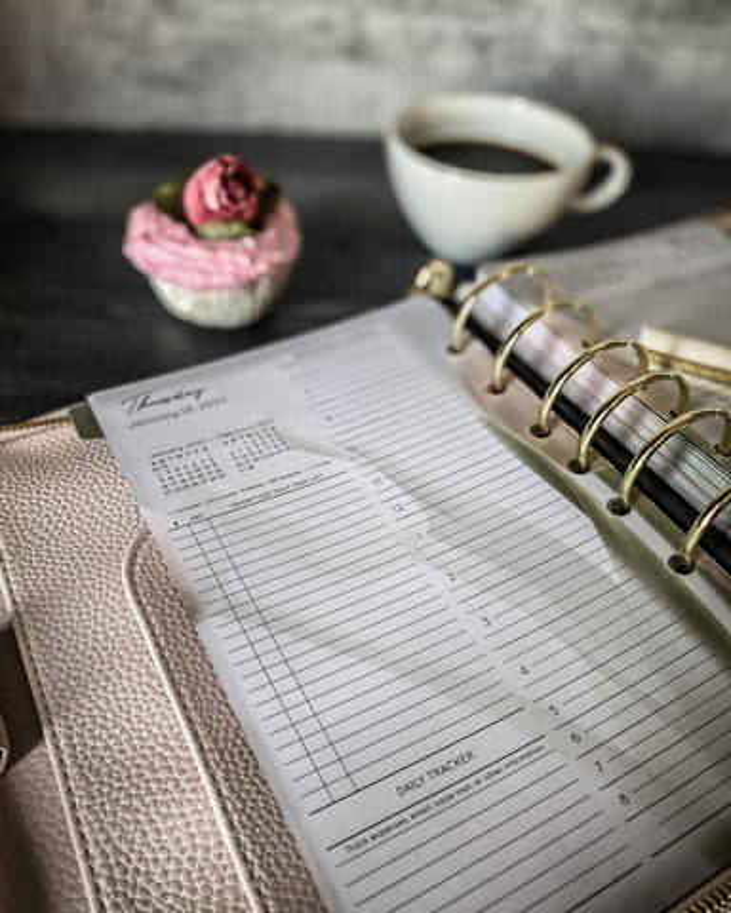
longest dimension the pink frosting swirl
I need it in cm.
7.0
Am I right that the pink faux cupcake is wider than 10 cm?
no
Depth estimate for the pink frosting swirl, please. I need it in cm.
47.1
In actual size, not how it looks in the picture, is the black coffee or the white coffee cup bigger?
white coffee cup
How far back from the lens is the white fluted cupcake liner in cm?
49.2
How far does the pink faux cupcake lie from the point of view of this shot in cm?
47.5
Looking at this photo, what's the depth of the black coffee in cm?
56.0
